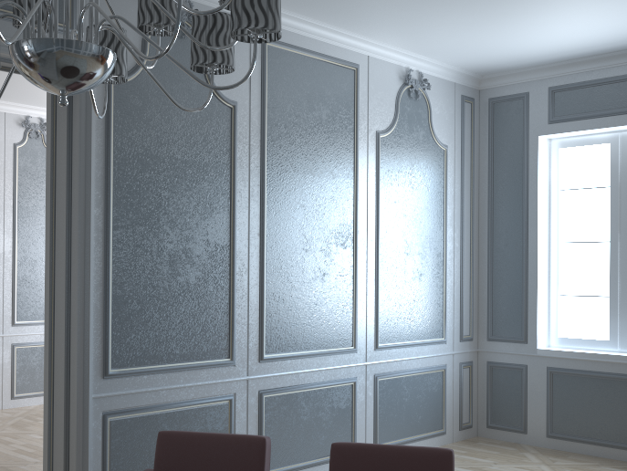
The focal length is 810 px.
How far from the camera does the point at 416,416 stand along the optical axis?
18.4ft

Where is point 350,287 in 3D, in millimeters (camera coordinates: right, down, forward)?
(237, 328, 5125)

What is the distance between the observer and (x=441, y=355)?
582 centimetres

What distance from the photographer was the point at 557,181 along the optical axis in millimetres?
5974

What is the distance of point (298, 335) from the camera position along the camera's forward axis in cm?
477

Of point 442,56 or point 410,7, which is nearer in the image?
point 410,7

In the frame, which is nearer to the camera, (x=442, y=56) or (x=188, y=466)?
(x=188, y=466)

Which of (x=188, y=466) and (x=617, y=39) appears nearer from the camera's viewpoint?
(x=188, y=466)

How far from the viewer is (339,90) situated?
5.09 meters

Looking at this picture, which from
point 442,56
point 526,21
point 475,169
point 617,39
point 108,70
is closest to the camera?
point 108,70

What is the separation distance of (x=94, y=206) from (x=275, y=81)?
1409 mm

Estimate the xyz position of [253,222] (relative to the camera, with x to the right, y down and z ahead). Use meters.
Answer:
(-0.34, -0.07, 4.53)

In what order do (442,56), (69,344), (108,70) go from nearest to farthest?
(108,70) < (69,344) < (442,56)

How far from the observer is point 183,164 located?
165 inches

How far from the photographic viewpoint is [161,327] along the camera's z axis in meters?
4.06

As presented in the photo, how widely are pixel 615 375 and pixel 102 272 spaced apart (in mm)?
3518

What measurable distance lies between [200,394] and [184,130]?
1.38 metres

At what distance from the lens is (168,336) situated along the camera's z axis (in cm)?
409

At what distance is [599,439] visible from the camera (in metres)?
5.50

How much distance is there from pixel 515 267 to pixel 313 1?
2604mm

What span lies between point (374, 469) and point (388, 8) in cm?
275

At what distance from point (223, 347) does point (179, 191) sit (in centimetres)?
87

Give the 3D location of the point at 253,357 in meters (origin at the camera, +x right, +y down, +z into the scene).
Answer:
(-0.34, 0.68, 4.51)
